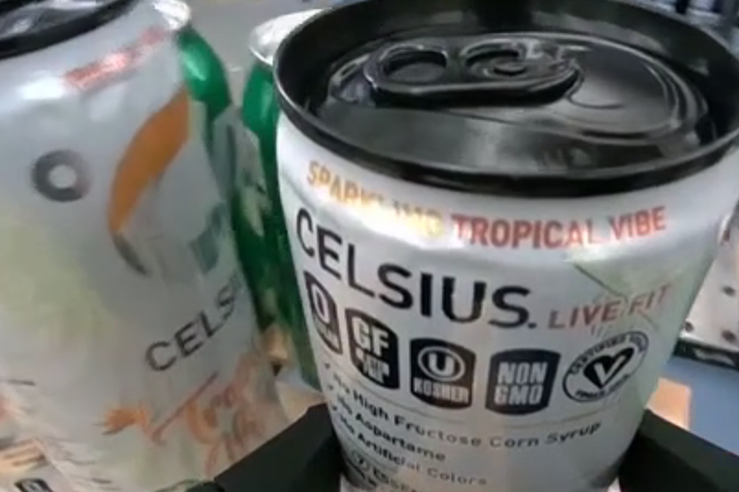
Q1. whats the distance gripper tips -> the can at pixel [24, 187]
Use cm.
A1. Around 8.3 centimetres.

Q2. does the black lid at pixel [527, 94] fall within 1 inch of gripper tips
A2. No.

